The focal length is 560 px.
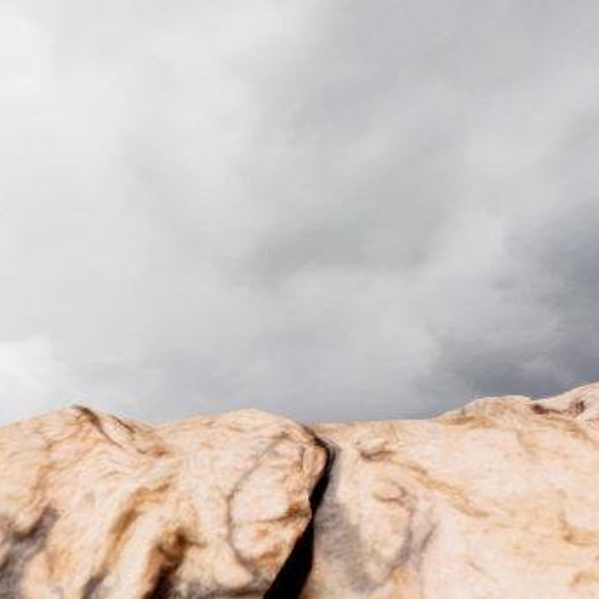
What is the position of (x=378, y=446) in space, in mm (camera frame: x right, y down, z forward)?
(1428, 2729, 9728)

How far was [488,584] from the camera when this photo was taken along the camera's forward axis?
7196 mm

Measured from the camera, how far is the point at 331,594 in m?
6.99

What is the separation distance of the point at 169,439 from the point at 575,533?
6.37 meters

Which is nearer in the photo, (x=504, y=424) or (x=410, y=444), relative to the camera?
(x=410, y=444)

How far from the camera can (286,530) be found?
6.71 meters

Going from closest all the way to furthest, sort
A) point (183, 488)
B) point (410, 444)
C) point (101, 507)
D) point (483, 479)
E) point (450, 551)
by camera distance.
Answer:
point (101, 507) < point (183, 488) < point (450, 551) < point (483, 479) < point (410, 444)

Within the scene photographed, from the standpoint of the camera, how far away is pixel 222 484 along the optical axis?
7.11 meters

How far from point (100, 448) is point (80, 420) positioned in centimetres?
85

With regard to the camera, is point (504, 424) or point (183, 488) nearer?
point (183, 488)

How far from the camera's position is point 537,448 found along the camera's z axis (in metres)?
10.4

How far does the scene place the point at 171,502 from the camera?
247 inches

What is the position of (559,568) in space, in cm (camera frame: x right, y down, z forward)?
(374, 391, 750)

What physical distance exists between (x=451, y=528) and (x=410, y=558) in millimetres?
913

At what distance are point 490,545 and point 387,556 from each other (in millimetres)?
1577

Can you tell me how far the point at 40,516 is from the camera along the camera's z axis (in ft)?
19.1

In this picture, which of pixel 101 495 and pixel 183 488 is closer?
pixel 101 495

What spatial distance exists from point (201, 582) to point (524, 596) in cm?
448

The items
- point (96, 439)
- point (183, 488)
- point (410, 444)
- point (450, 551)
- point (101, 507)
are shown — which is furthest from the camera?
point (410, 444)

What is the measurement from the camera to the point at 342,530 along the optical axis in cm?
794

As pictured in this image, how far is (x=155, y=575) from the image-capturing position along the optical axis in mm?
5384

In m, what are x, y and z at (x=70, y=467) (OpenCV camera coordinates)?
(-2.68, 2.02, 6.37)

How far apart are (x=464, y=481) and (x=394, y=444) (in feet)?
4.63
